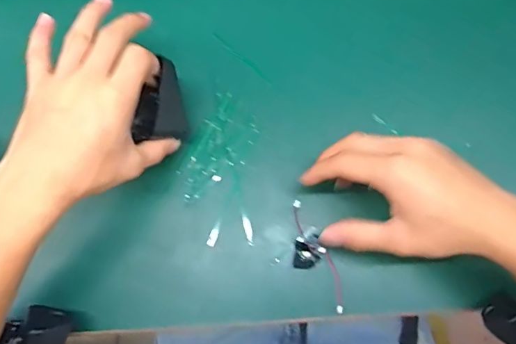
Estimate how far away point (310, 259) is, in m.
0.391
